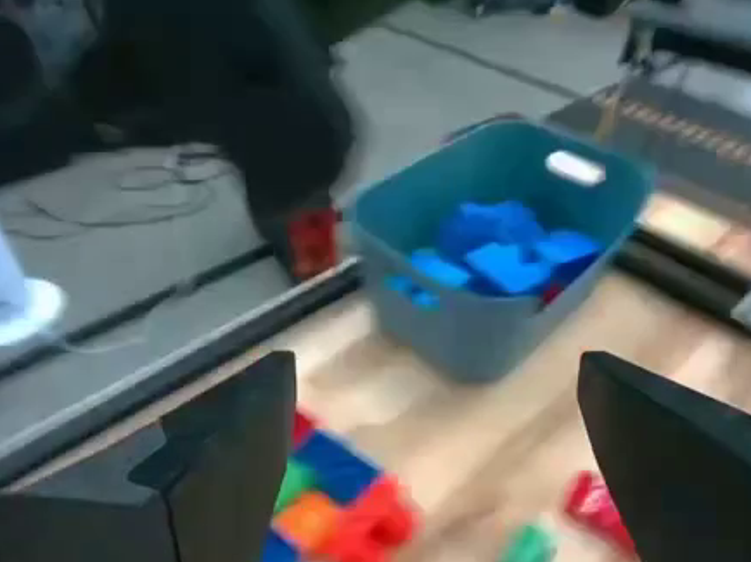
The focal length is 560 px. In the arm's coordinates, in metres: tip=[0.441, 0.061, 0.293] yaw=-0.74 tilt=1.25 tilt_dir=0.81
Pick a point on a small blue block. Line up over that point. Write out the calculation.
Small blue block: pixel (277, 555)
Where the gripper would land: below the image
Gap right in the image: about -0.068 m
Gap up in the image: about 0.094 m
Image right, in the arm's axes = (cos(yaw), sin(yaw)) = (cos(-0.74), sin(-0.74)) = (0.738, -0.674)
Image up, in the arm's axes = (-sin(yaw), cos(yaw)) = (0.674, 0.738)
Move = gap right * image right + gap up * image up = -0.068 * (0.738, -0.674) + 0.094 * (0.674, 0.738) = (0.013, 0.115) m
New position = tip + move = (0.441, 0.061) + (0.013, 0.115) = (0.454, 0.176) m
Length of the move = sqrt(0.013^2 + 0.115^2) = 0.116 m
Already lined up (within 0.02 m)? 0.116 >= 0.02, so no
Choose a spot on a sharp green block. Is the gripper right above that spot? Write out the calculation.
Sharp green block: pixel (528, 555)
Where the gripper would land: below the image
Gap right in the image: about 0.090 m
Gap up in the image: about 0.091 m
Image right, in the arm's axes = (cos(yaw), sin(yaw)) = (cos(-0.74), sin(-0.74)) = (0.738, -0.674)
Image up, in the arm's axes = (-sin(yaw), cos(yaw)) = (0.674, 0.738)
Move = gap right * image right + gap up * image up = 0.090 * (0.738, -0.674) + 0.091 * (0.674, 0.738) = (0.128, 0.006) m
New position = tip + move = (0.441, 0.061) + (0.128, 0.006) = (0.569, 0.067) m
Length of the move = sqrt(0.128^2 + 0.006^2) = 0.128 m
Lined up (within 0.02 m)? 0.128 >= 0.02, so no
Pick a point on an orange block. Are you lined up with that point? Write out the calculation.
Orange block: pixel (305, 523)
Where the gripper would land: below the image
Gap right in the image: about -0.052 m
Gap up in the image: about 0.115 m
Image right, in the arm's axes = (cos(yaw), sin(yaw)) = (cos(-0.74), sin(-0.74)) = (0.738, -0.674)
Image up, in the arm's axes = (-sin(yaw), cos(yaw)) = (0.674, 0.738)
Move = gap right * image right + gap up * image up = -0.052 * (0.738, -0.674) + 0.115 * (0.674, 0.738) = (0.039, 0.120) m
New position = tip + move = (0.441, 0.061) + (0.039, 0.120) = (0.480, 0.181) m
Length of the move = sqrt(0.039^2 + 0.120^2) = 0.126 m
Lined up (within 0.02 m)? 0.126 >= 0.02, so no
